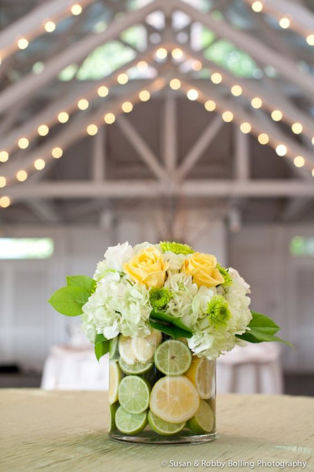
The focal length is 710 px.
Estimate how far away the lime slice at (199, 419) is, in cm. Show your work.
Opposite edges: (201, 399), (201, 433)
Actual size: about 6.0 cm
Size in the image = 433 - 399 = 34 px
Distance = focal length * actual size / size in the image = 710 * 6.0 / 34 = 125.3 cm
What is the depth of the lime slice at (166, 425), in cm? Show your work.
Opposite edges: (147, 415), (183, 428)
Actual size: about 6.6 cm
Size in the image = sqrt((183 - 147)^2 + (428 - 415)^2) = 38 px
Distance = focal length * actual size / size in the image = 710 * 6.6 / 38 = 123.3 cm
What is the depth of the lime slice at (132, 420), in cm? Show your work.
Opposite edges: (114, 420), (147, 420)
Actual size: about 5.7 cm
Size in the image = 147 - 114 = 33 px
Distance = focal length * actual size / size in the image = 710 * 5.7 / 33 = 122.6 cm
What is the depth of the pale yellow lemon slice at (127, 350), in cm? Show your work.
Opposite edges: (123, 336), (128, 364)
Actual size: about 5.2 cm
Size in the image = sqrt((128 - 123)^2 + (364 - 336)^2) = 28 px
Distance = focal length * actual size / size in the image = 710 * 5.2 / 28 = 131.9 cm
